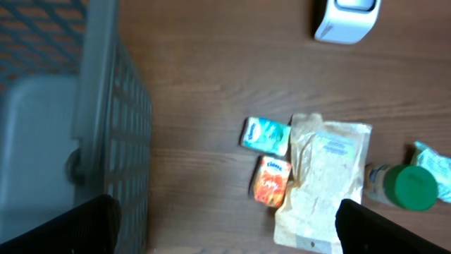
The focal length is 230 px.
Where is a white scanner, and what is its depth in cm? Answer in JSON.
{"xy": [349, 15], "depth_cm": 37.9}
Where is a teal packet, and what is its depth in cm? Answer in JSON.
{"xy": [266, 133], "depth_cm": 38.4}
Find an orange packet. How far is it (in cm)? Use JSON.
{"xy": [275, 168], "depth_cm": 38.1}
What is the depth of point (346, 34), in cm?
41.2
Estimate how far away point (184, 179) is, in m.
0.40
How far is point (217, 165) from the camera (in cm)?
40.1
